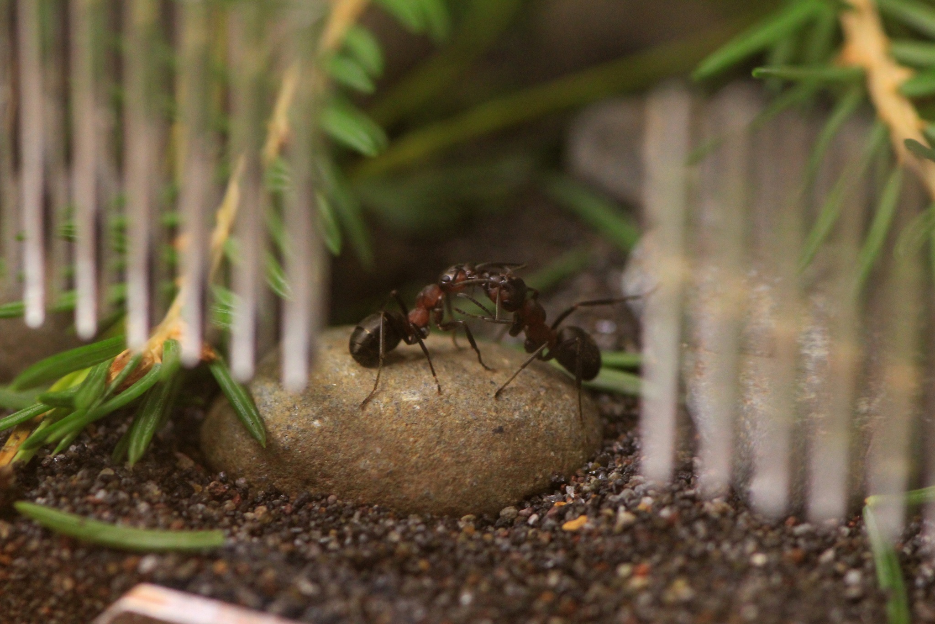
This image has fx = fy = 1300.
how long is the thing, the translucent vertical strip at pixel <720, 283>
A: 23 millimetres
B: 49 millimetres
A
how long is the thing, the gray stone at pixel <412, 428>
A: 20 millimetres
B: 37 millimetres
A
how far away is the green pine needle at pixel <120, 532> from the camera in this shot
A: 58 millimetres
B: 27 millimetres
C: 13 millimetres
A
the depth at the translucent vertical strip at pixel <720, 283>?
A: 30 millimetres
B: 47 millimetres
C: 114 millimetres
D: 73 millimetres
D
